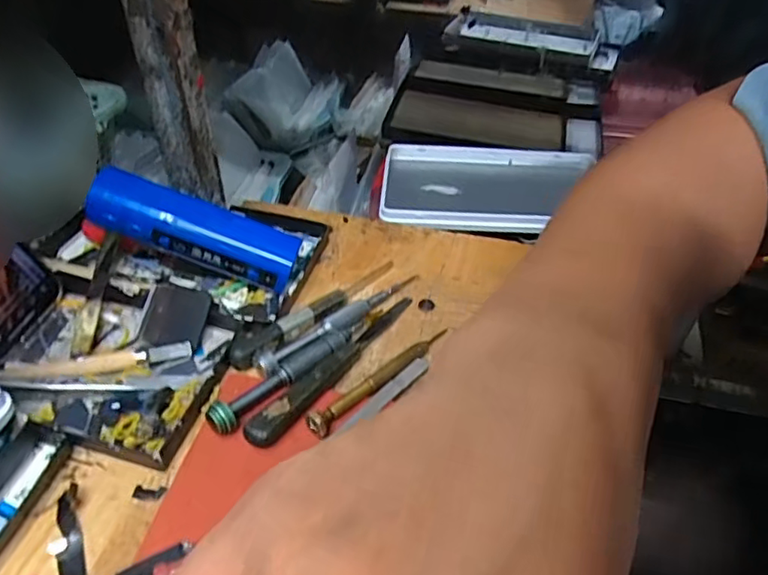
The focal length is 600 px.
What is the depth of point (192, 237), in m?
0.361
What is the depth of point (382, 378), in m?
0.334
